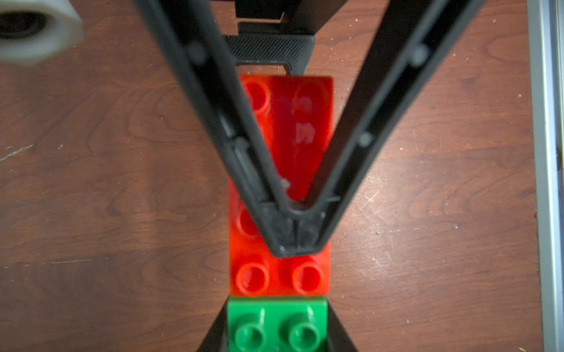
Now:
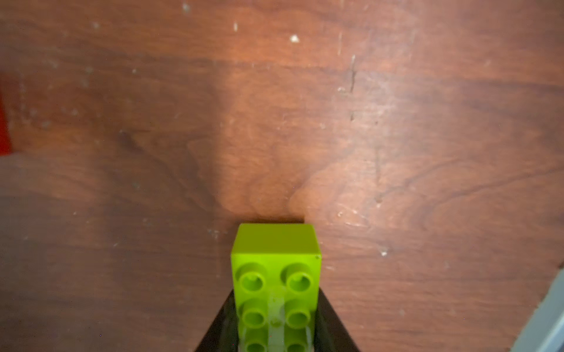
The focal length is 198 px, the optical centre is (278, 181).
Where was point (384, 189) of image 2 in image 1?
[448, 197]
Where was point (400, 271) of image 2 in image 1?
[467, 236]
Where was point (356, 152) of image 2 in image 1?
[432, 184]
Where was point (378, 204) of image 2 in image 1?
[447, 204]
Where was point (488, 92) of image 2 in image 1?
[472, 153]
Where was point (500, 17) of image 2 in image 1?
[466, 132]
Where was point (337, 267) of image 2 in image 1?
[437, 241]
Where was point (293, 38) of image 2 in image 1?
[401, 149]
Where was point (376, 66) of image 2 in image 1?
[431, 152]
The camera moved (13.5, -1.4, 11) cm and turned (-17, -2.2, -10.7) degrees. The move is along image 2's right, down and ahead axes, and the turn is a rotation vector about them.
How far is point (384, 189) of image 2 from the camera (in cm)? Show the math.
Match in image 1: (448, 197)
Lens distortion: small
Corrected for the turn = (448, 197) rotated by (17, 2.2, 10.7) degrees = (460, 171)
Parallax in x = 460 - 384 = 76 px
Pixels from centre = 460 - 278 = 182 px
Depth = (focal length * move right - pixels from centre * move ahead) / parallax = (198 * 13.5 - 182 * 11) / 76 = (2673 - 2002) / 76 = 671 / 76 = 8.8 cm
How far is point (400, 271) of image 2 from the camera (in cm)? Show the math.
Match in image 1: (467, 236)
Lens distortion: small
Corrected for the turn = (467, 236) rotated by (17, 2.2, 10.7) degrees = (462, 211)
Parallax in x = 462 - 400 = 62 px
Pixels from centre = 462 - 278 = 184 px
Depth = (focal length * move right - pixels from centre * move ahead) / parallax = (198 * 13.5 - 184 * 11) / 62 = (2673 - 2024) / 62 = 649 / 62 = 10.5 cm
